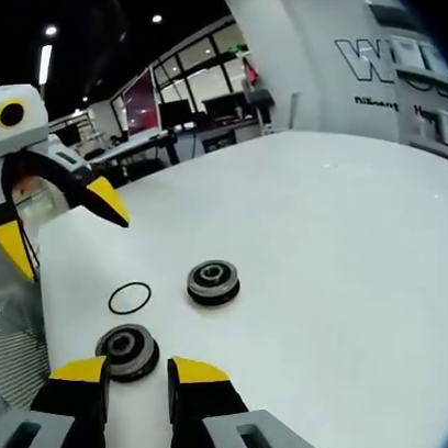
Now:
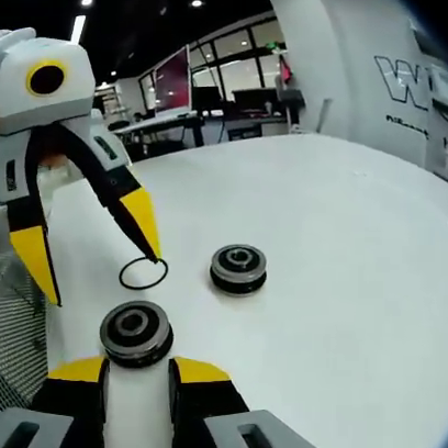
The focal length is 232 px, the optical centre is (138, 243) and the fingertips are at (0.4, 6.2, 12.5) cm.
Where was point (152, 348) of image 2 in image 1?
[141, 363]
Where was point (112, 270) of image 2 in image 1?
[101, 298]
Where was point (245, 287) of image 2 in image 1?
[221, 298]
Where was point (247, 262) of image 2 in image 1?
[219, 277]
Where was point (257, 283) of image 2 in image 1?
[232, 293]
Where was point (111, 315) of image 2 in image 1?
[103, 339]
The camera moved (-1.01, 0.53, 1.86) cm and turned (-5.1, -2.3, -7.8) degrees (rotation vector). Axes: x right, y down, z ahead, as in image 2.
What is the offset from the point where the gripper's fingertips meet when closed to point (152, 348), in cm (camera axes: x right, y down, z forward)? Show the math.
Match in image 1: (141, 363)
Lens distortion: too large to triangulate
Depth ≈ 11.6 cm
Right of the camera ≈ 0.8 cm
Down from the camera ≈ 5.7 cm
Offset = (right, down, depth) - fingertips = (0.8, 5.7, 11.6) - (0.4, 6.2, 12.5) = (0.4, -0.5, -0.9) cm
If I closed now, would that point be between the fingertips? yes
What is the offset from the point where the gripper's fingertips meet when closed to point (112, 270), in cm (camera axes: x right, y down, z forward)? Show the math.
Match in image 1: (101, 298)
Lens distortion: small
Corrected for the turn = (101, 298) rotated by (5.1, 2.3, 7.8) degrees = (105, 272)
Disparity in x = 105 - 112 = -7 px, too small to triangulate
Depth ≈ 21.2 cm
Right of the camera = (x - centre x) * depth / focal length = (112 - 138) * 21.2 / 232 = -2.4 cm
Down from the camera = (y - centre y) * depth / focal length = (270 - 243) * 21.2 / 232 = 2.5 cm
Offset = (right, down, depth) - fingertips = (-2.4, 2.5, 21.2) - (0.4, 6.2, 12.5) = (-2.8, -3.7, 8.7) cm
If I closed now, would that point be between the fingertips? no
